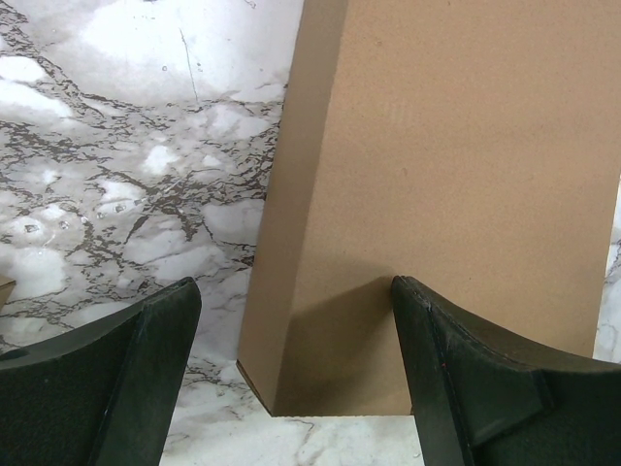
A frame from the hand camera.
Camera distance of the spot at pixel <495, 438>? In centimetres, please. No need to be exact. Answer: Roughly 7 centimetres from the viewpoint.
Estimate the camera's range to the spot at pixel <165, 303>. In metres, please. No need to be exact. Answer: I'd estimate 0.11 metres.
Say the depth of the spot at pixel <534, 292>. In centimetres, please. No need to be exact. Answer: I'd say 18 centimetres.
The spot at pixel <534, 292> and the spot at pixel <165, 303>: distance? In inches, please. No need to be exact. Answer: ~7 inches
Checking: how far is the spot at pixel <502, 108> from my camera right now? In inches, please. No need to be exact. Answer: The depth is 7 inches.
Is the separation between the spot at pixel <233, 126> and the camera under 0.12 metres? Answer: No
